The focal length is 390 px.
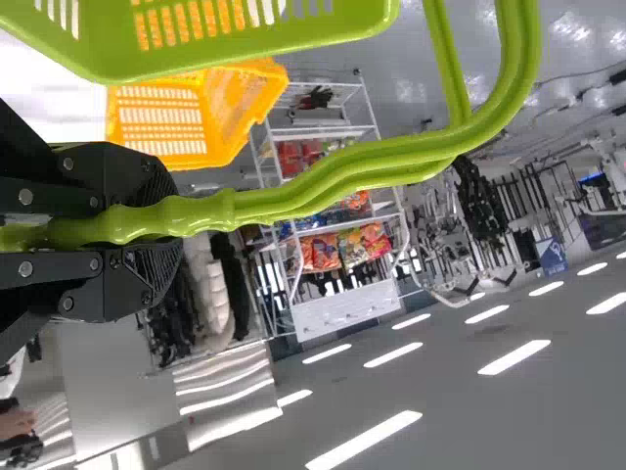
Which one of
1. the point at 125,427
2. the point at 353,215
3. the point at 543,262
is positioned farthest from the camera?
the point at 543,262

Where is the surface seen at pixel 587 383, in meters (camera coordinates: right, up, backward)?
(2.562, -1.417, -3.541)

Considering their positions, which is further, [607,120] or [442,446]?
[607,120]

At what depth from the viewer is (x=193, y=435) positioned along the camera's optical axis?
3.801 meters

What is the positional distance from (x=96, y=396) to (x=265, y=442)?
186.7 cm

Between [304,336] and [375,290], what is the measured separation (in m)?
0.535

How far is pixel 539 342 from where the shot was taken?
502.9 centimetres

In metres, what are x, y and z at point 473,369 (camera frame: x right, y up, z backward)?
(2.023, -1.732, -4.779)

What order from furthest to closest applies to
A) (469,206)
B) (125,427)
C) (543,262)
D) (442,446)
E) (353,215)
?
(543,262), (469,206), (125,427), (442,446), (353,215)

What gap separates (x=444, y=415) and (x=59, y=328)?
3.768 m

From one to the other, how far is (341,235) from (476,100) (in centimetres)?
208.5

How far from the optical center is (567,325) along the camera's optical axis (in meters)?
5.412

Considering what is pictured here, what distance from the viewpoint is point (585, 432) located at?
280.2 centimetres

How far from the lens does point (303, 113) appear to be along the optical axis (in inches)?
104.13

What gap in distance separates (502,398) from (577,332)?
2.066 meters

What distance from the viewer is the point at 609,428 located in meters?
2.779

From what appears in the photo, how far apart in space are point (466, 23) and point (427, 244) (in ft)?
7.437

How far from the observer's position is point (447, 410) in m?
3.824

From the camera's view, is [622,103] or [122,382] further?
[622,103]

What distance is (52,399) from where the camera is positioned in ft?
11.146

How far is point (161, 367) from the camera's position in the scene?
340.9 cm

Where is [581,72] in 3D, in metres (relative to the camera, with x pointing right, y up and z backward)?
(2.387, 1.404, -3.370)

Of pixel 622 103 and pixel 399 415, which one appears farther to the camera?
pixel 622 103
